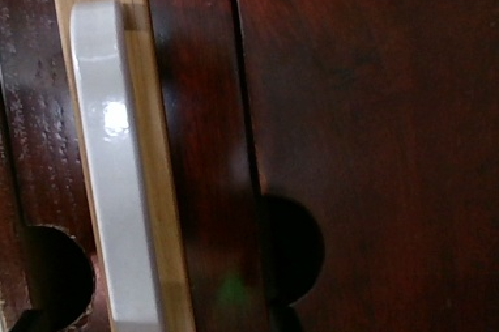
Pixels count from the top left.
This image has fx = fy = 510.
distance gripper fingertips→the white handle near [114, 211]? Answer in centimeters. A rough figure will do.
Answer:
Distance is 4 centimeters.
